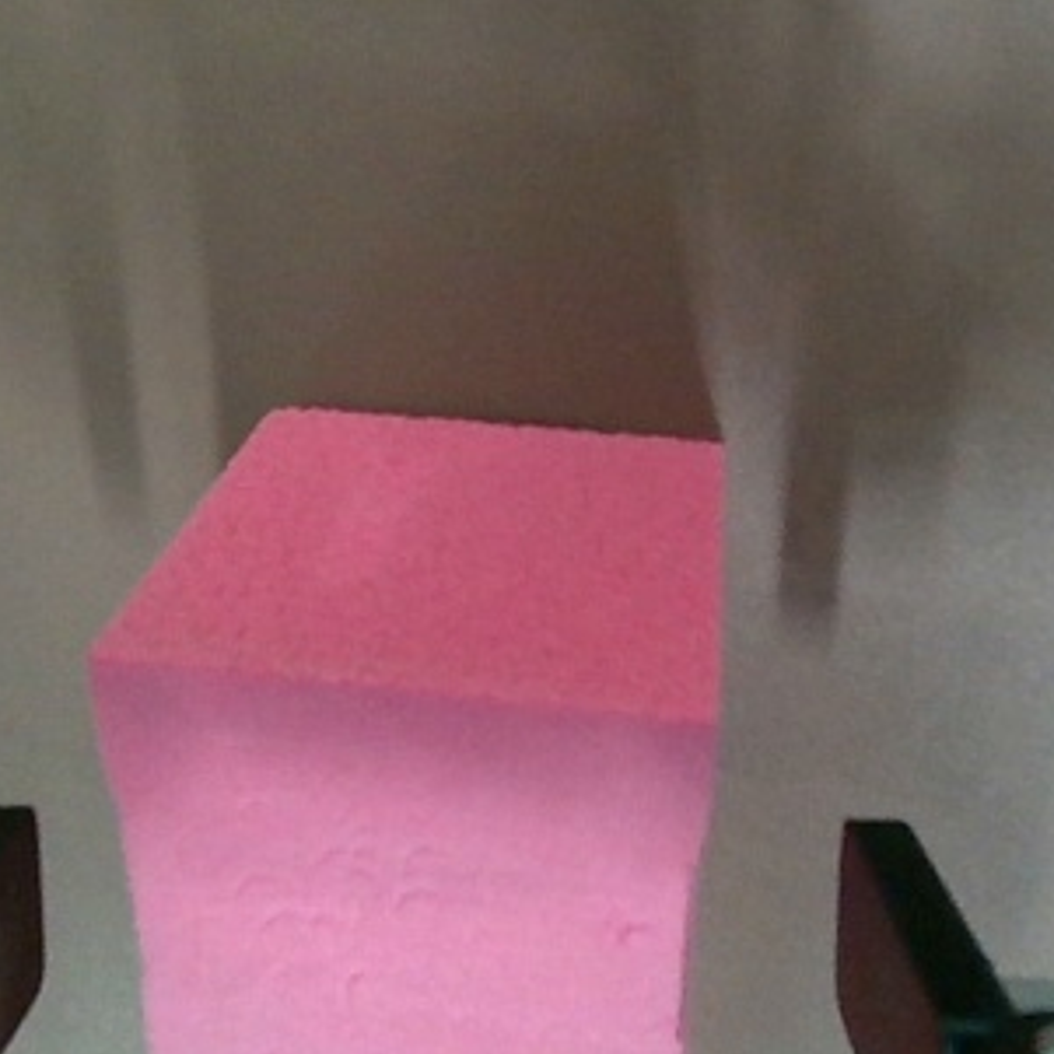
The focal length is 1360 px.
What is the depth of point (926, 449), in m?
0.163
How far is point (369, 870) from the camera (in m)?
0.131
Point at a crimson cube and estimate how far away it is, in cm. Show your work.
Location: (418, 761)
Edges: (101, 759), (708, 811)
Apparent span = √((708 − 101)² + (811 − 759)²) = 609 px
Real span ≈ 5.8 cm
Depth = focal length × real span ÷ apparent span = 1360 × 5.8 ÷ 609 = 13.0 cm
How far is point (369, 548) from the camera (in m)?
0.148
